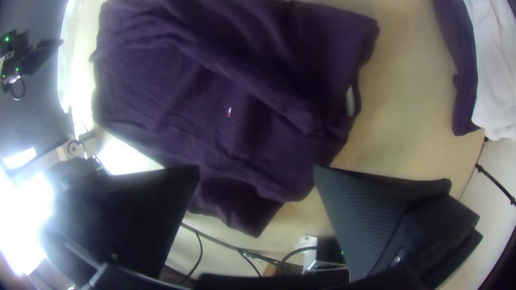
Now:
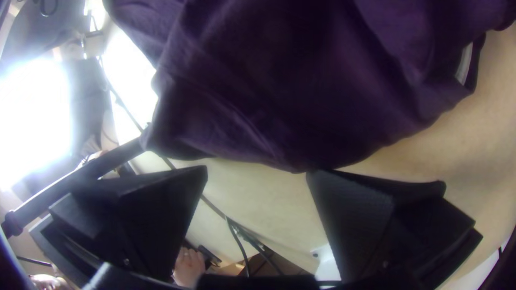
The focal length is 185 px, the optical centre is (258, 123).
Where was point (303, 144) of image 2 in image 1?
[258, 191]
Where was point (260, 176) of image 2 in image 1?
hidden
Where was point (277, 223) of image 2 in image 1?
[267, 237]
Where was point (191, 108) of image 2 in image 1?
[202, 189]
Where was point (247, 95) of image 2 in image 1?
[227, 178]
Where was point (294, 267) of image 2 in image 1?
[294, 266]
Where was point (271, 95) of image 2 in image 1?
[237, 175]
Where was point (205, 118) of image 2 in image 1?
[211, 192]
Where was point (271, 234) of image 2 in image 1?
[267, 247]
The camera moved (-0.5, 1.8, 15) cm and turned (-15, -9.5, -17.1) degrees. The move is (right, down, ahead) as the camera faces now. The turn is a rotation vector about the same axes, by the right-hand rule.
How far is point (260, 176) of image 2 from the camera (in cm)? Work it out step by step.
Match in image 1: hidden, so can't triangulate
Estimated depth ≈ 17.5 cm
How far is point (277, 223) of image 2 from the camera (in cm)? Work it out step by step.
Match in image 1: (267, 237)
Lens distortion: too large to triangulate
Estimated depth ≈ 19.1 cm
